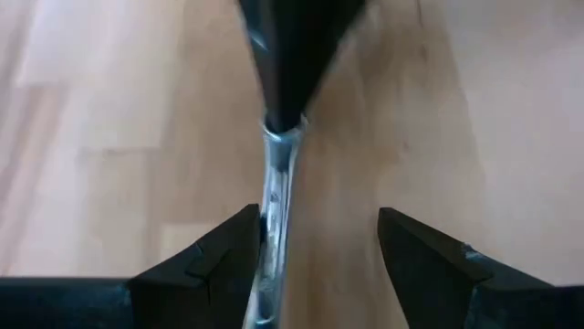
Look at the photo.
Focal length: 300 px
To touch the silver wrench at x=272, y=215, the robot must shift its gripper 0.7 inches to the left, 0.0 inches up and 0.0 inches back.
